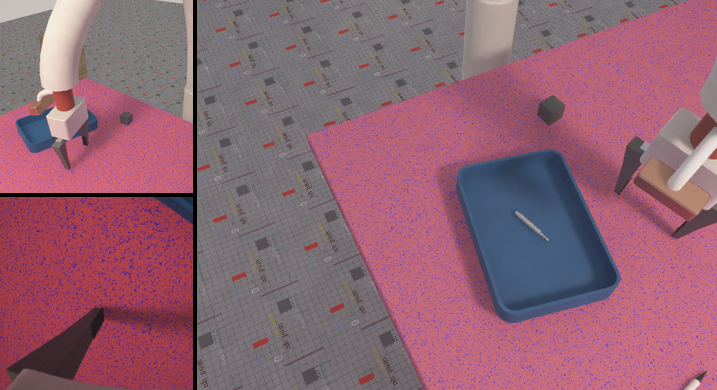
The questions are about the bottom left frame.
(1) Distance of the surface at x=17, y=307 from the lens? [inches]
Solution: 6.9 in
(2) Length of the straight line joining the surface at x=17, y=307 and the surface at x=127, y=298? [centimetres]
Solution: 11.3 cm
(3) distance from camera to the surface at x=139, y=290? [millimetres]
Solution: 139 mm
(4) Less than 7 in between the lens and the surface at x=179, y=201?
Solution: Yes
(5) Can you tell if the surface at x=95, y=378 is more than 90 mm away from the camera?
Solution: Yes
